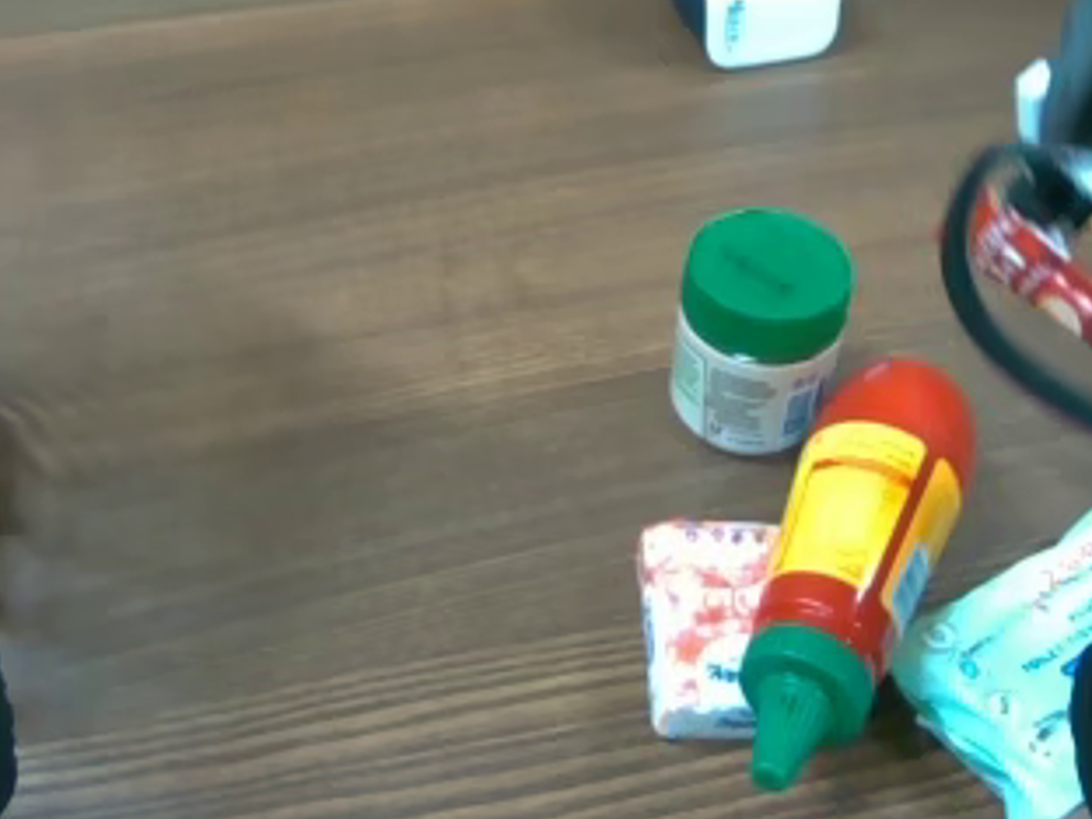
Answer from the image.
[request] How long is the green-lidded jar at (x=771, y=264) physically, in inches? Digits only.
[reply] 4.0
[request] Does the green-lidded jar at (x=771, y=264) measure less than 5 inches from side to side? Answer yes or no.
[reply] yes
